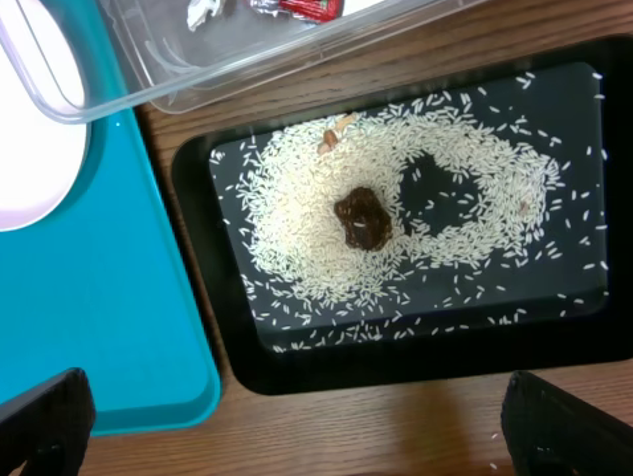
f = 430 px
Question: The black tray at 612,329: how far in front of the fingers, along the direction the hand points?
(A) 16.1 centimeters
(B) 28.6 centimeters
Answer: (A) 16.1 centimeters

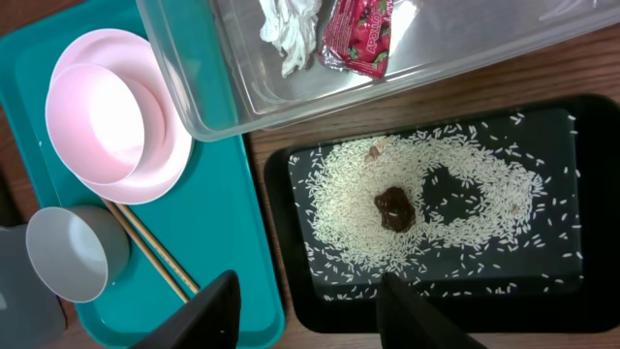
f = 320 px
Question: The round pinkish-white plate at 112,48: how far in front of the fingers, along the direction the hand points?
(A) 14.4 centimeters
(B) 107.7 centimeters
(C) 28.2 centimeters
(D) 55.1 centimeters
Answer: (C) 28.2 centimeters

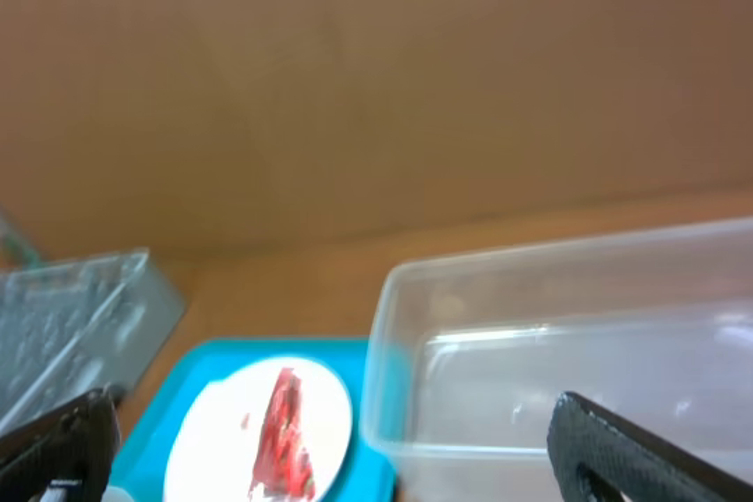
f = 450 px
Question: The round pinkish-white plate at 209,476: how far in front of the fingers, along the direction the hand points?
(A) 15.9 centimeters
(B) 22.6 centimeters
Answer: (B) 22.6 centimeters

